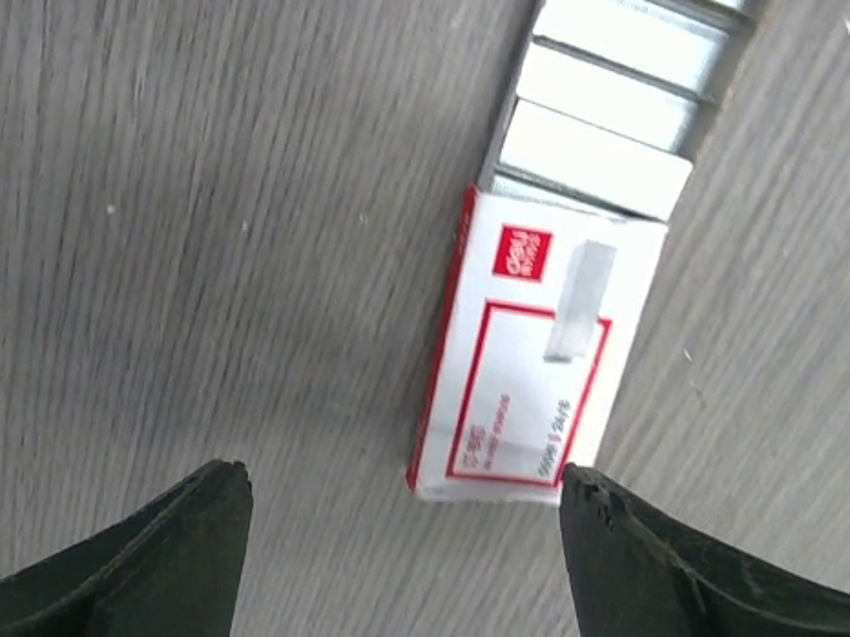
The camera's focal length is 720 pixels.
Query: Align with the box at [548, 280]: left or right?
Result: right
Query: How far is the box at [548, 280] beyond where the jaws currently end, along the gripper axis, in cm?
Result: 2.4
